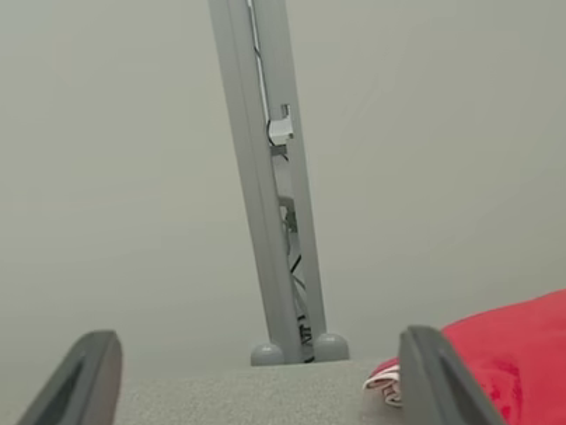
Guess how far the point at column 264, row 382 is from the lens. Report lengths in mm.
427 mm
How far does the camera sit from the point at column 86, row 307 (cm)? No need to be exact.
78 cm
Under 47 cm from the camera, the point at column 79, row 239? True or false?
false
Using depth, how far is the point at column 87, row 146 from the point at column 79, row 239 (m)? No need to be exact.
0.10 m
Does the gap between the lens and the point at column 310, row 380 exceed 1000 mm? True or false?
false
